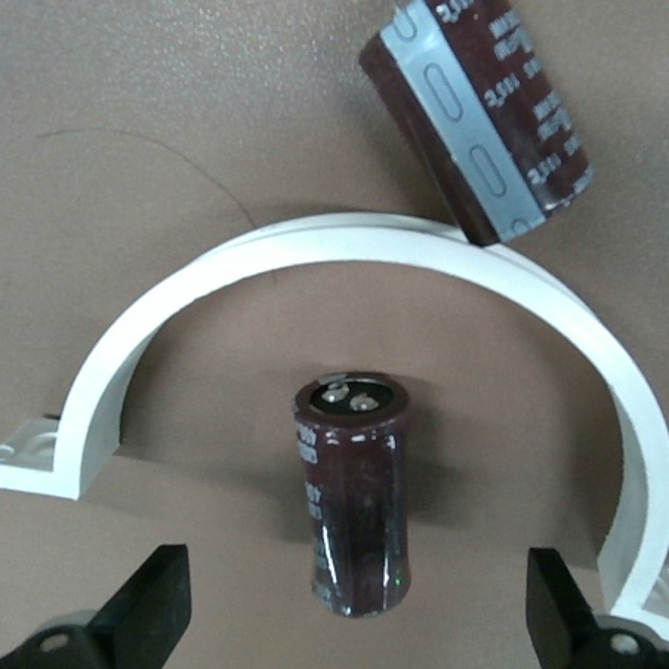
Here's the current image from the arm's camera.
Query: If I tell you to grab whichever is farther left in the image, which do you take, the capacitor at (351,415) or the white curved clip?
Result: the white curved clip
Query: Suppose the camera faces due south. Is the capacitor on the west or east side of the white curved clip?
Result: west
